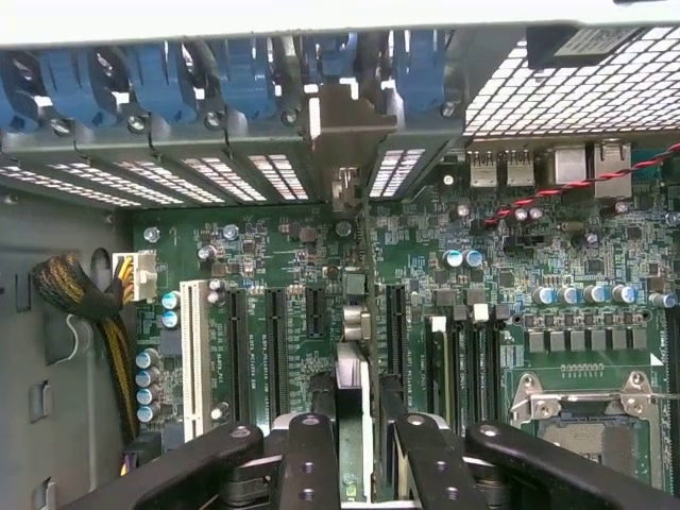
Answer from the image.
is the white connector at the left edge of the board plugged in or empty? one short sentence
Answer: It's plugged in, with a bundle of black and yellow wires running into it.
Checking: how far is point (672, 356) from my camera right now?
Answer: 21.2 cm
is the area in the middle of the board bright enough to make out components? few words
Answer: yes, well lit
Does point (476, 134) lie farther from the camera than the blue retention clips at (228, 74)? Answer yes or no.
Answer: yes
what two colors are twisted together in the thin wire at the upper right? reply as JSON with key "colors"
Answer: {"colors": ["red", "black"]}
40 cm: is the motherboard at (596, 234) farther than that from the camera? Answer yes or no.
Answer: no
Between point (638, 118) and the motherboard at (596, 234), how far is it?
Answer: 7.0 cm
